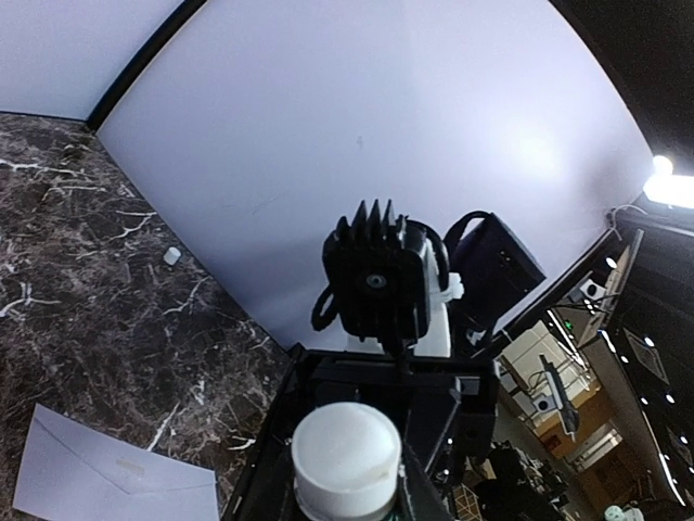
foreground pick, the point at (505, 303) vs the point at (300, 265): The point at (505, 303)
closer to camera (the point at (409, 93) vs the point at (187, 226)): The point at (409, 93)
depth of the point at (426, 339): 0.197 meters
